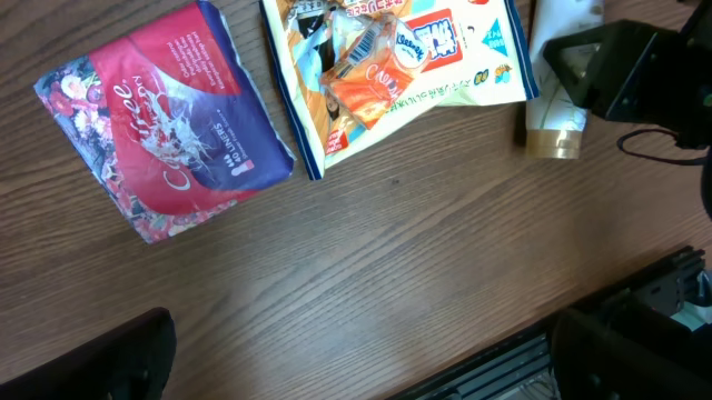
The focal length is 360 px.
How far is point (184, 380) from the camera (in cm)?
35.0
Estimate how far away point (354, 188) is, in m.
0.345
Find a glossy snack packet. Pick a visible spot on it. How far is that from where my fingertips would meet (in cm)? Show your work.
Where the fingertips would meet: at (353, 328), depth ≈ 9.5 cm
Glossy snack packet: at (154, 105), depth ≈ 23.3 cm
Ahead = object depth − fingertip depth = 23.3 − 9.5 = 13.8 cm
Right of the fingertips ≈ -13.1 cm
Down from the fingertips ≈ -9.6 cm
Distance = √(ahead² + right² + down²) = √(13.8² + (-13.1)² + (-9.6)²) = 21.3 cm
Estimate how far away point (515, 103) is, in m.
0.366
